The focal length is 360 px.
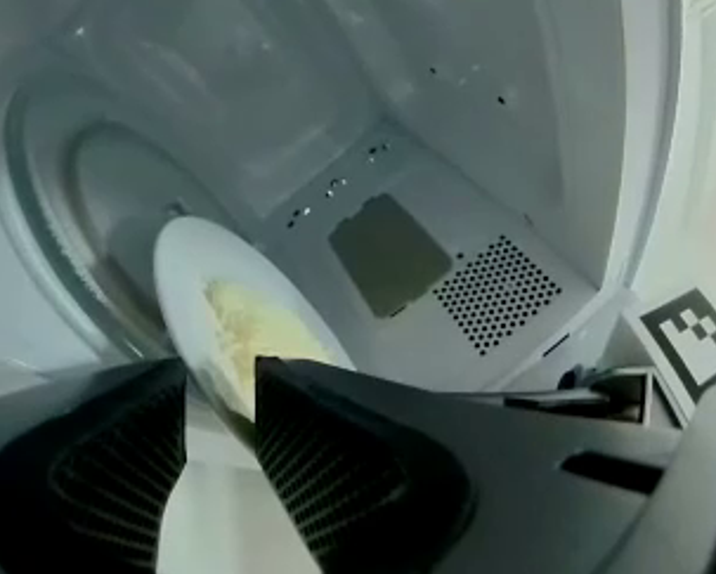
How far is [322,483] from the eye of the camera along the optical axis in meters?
0.09

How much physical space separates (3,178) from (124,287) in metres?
0.06

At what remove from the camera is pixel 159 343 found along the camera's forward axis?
119mm

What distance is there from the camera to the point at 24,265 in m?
0.08

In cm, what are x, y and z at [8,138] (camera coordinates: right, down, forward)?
(-12.9, -5.0, 8.3)

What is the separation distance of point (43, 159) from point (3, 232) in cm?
4.9

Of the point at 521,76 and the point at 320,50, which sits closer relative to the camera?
the point at 521,76

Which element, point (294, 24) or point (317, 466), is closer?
point (317, 466)

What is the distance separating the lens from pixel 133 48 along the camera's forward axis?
0.20 meters

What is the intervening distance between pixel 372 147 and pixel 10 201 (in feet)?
1.11

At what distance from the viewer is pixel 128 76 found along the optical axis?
215 millimetres

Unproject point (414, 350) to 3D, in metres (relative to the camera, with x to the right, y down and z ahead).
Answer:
(0.040, 0.044, 0.269)

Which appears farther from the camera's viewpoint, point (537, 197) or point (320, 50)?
point (320, 50)

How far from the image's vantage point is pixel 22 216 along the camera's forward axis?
0.266 feet

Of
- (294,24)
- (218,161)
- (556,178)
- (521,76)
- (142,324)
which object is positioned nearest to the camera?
(142,324)

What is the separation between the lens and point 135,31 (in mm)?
196

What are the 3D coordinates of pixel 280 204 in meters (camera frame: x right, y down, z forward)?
(-0.083, -0.089, 0.383)

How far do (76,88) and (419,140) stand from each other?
299 mm

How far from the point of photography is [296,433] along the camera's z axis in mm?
94

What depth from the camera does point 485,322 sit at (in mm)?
256

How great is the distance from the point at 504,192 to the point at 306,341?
0.629 feet

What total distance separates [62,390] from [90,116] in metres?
0.19

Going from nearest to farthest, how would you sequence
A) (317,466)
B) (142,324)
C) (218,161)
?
(317,466) → (142,324) → (218,161)
